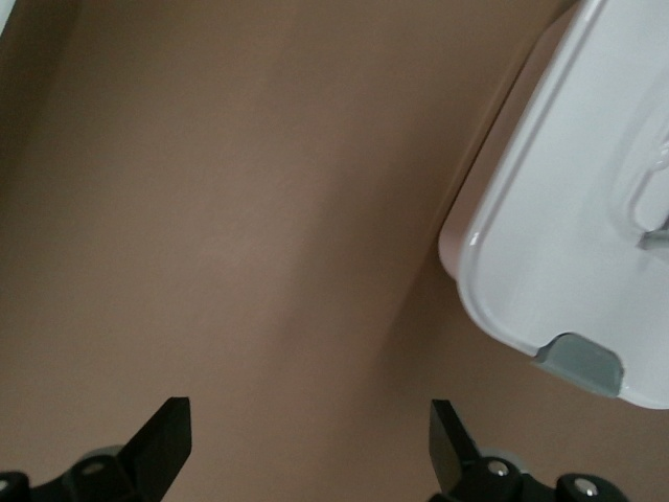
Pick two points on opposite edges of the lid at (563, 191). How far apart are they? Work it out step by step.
Real size: about 22.5 cm
Endpoints: (563, 39), (563, 375)
Apparent size = 375 - 39 = 336 px
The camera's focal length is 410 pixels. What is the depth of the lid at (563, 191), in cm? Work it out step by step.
Depth = focal length * real size / apparent size = 410 * 22.5 / 336 = 27.5 cm
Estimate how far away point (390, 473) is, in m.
0.408
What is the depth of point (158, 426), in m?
0.127
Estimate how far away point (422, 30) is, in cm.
32.1
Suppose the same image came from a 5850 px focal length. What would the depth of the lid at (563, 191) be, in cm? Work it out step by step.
Depth = focal length * real size / apparent size = 5850 * 22.5 / 336 = 391.7 cm
